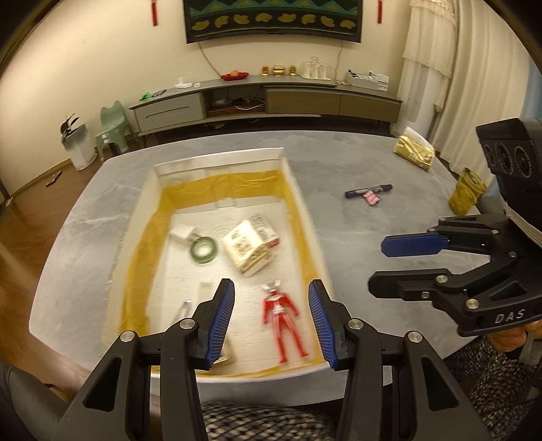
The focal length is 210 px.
closest between point column 178, row 319 and point column 419, row 241 ... point column 419, row 241
the long low cabinet at column 271, row 98 or point column 336, row 262 farther away ... long low cabinet at column 271, row 98
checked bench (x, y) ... No checked bench visible
point column 393, row 363 distance from viewpoint (millimeters) ... 63
which farther point column 429, row 192 vs the green tape roll ... point column 429, row 192
